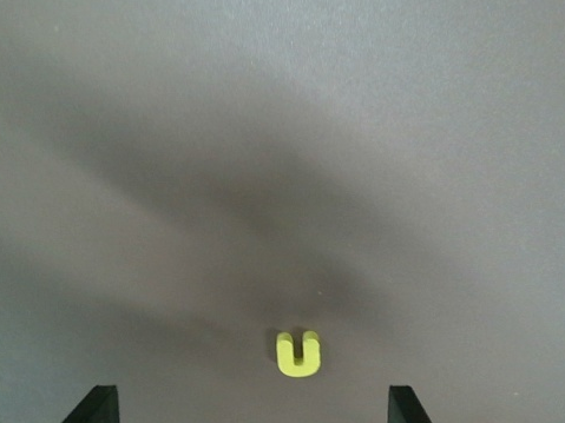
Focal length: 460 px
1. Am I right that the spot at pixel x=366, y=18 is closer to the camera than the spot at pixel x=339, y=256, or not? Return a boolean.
true
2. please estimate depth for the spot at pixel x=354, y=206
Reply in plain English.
The depth of the spot at pixel x=354, y=206 is 23.3 cm.
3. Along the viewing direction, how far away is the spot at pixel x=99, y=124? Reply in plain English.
From the lens, the spot at pixel x=99, y=124 is about 22.0 cm away.
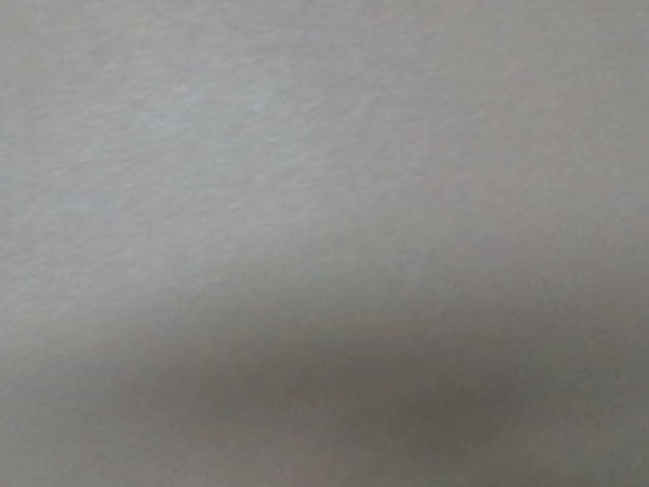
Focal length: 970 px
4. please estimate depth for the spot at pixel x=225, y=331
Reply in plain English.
The depth of the spot at pixel x=225, y=331 is 20.6 cm.
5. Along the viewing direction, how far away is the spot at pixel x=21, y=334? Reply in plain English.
From the lens, the spot at pixel x=21, y=334 is about 20.3 cm away.
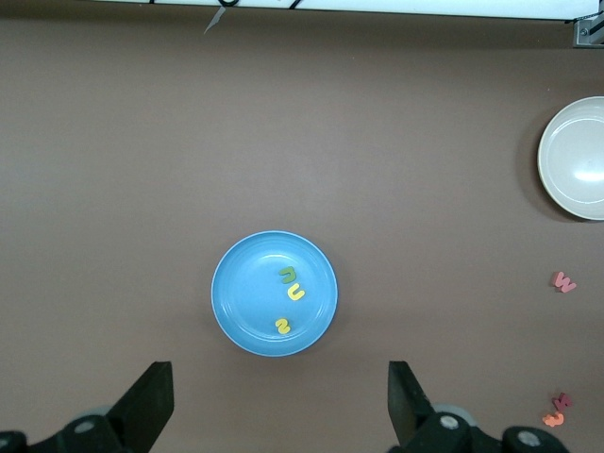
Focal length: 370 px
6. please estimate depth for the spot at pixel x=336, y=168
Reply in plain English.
The depth of the spot at pixel x=336, y=168 is 59.9 cm.
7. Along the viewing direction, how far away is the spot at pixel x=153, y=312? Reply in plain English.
From the lens, the spot at pixel x=153, y=312 is about 59.7 cm away.
